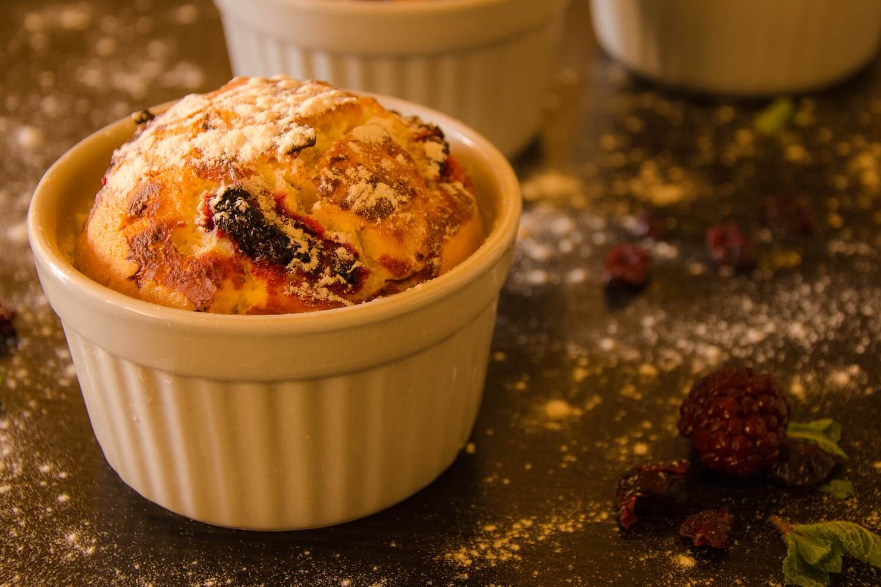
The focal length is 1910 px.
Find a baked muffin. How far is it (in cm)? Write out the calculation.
Location: (278, 203)
Endpoints: (90, 214), (470, 190)
Size in the image = √((470 − 90)² + (214 − 190)²) = 381 px
True size ≈ 7.0 cm
Depth = focal length × true size / size in the image = 1910 × 7.0 / 381 = 35.1 cm
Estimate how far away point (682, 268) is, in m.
0.44
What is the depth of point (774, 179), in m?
0.49
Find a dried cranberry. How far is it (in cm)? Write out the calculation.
Location: (651, 491)
Endpoints: (616, 512), (690, 467)
Size in the image = √((690 − 616)² + (512 − 467)²) = 87 px
True size ≈ 1.7 cm
Depth = focal length × true size / size in the image = 1910 × 1.7 / 87 = 37.3 cm
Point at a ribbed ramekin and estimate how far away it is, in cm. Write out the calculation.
Location: (279, 370)
Endpoints: (74, 363), (485, 370)
Size in the image = √((485 − 74)² + (370 − 363)²) = 411 px
True size ≈ 7.4 cm
Depth = focal length × true size / size in the image = 1910 × 7.4 / 411 = 34.4 cm
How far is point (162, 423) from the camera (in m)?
0.34
